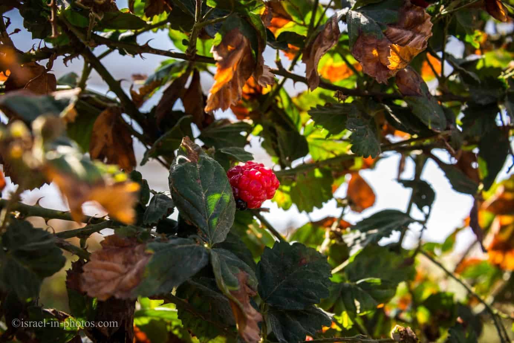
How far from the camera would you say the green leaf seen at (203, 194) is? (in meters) 0.224 meters.
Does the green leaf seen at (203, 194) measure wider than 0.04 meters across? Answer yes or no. No.
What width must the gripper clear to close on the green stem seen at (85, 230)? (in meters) 0.003 meters.
